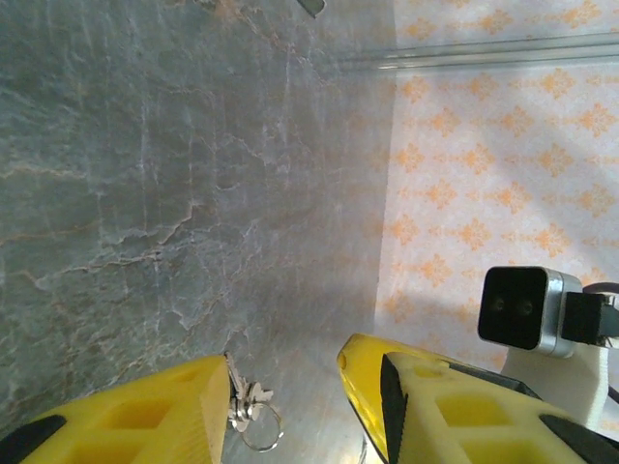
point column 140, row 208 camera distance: 10.2 centimeters
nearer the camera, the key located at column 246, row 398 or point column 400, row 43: the key located at column 246, row 398
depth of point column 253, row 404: 18.0 centimeters
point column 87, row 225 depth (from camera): 8.6 centimeters
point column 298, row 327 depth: 24.3 centimeters
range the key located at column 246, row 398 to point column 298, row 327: 7.6 centimeters
